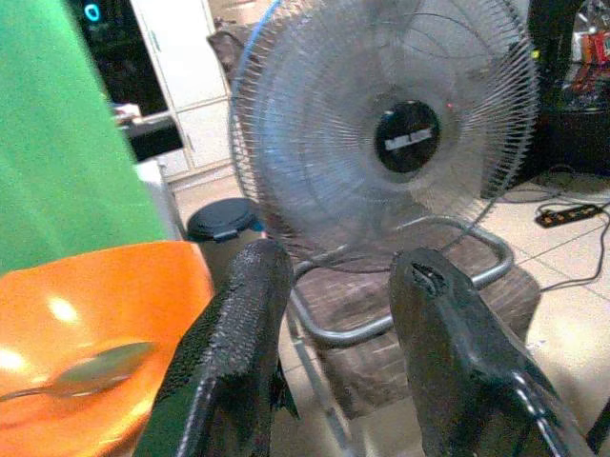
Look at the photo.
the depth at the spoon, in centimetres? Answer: 24.1 cm.
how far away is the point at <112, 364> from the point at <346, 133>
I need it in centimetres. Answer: 34.5 cm.
